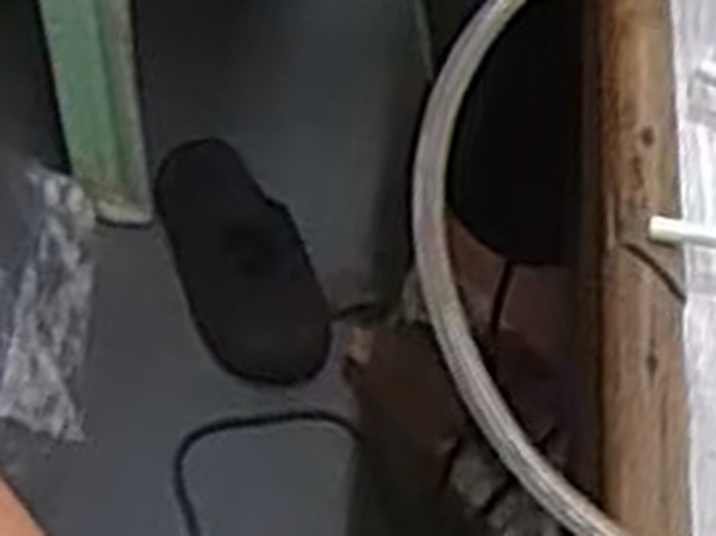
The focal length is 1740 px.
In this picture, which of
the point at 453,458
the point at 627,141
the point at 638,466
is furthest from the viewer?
the point at 453,458

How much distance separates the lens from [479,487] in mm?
1192

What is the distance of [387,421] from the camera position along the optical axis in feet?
4.106

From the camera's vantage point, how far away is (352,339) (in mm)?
1271

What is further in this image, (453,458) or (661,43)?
(453,458)

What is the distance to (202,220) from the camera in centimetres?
131.6

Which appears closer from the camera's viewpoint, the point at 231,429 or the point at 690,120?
the point at 690,120

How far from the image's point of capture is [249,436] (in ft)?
4.218

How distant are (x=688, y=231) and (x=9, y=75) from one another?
3.791 ft

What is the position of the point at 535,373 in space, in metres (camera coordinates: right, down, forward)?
(0.122, 0.073, 1.193)

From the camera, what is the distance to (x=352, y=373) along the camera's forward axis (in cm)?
126.7

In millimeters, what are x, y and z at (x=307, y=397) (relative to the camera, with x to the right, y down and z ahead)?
(-36, 95, 1278)

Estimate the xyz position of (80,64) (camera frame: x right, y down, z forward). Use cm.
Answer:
(-20.4, -15.0, 129.8)

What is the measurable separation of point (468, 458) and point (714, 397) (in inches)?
30.15

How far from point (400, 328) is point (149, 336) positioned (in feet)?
0.688

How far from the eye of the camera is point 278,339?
1.288m

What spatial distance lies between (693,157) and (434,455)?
29.32 inches

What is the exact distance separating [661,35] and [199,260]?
809 millimetres

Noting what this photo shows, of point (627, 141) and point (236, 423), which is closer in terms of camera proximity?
point (627, 141)

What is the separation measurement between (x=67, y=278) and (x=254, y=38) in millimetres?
716

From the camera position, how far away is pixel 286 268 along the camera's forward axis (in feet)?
4.218

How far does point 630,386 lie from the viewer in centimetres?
45.4

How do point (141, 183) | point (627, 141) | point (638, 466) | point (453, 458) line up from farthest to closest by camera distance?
point (141, 183), point (453, 458), point (627, 141), point (638, 466)
